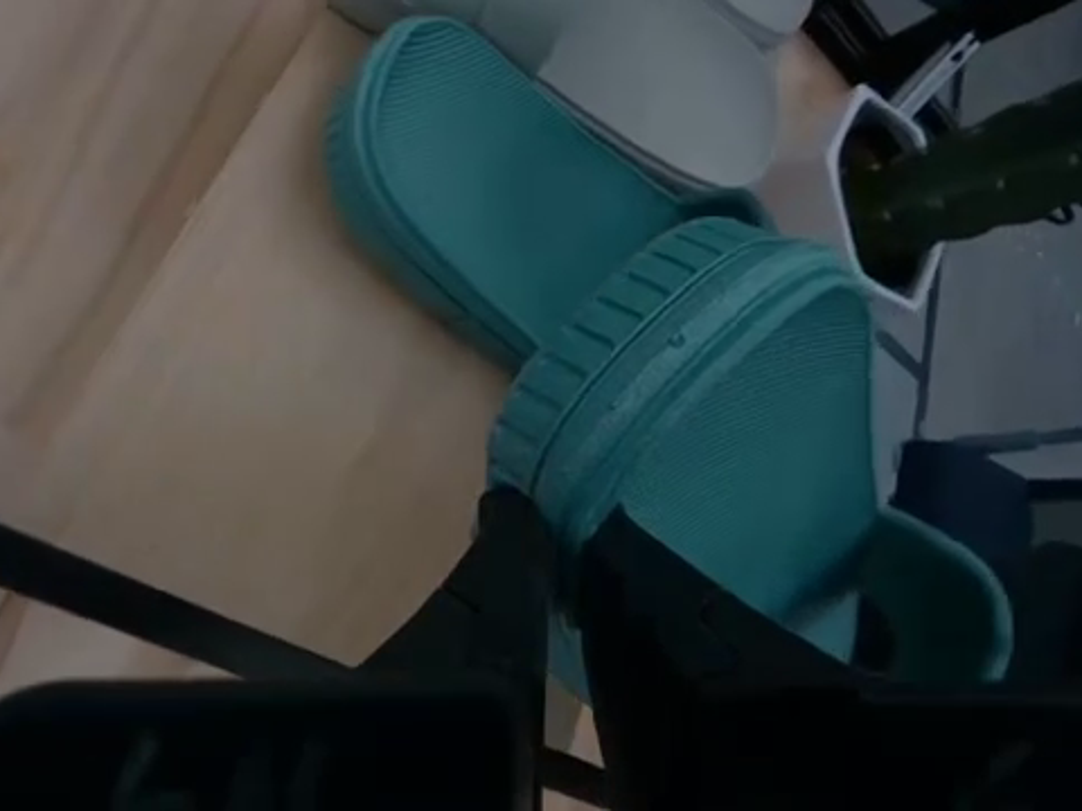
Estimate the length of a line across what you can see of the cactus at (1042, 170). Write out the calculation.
Real span ≈ 6.1 cm
Edges: (1017, 106), (1057, 209)
Span in the image = √((1057 - 1017)² + (209 - 106)²) = 110 px
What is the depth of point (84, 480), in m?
0.181
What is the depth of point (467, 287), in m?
0.224
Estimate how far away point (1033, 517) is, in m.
1.620
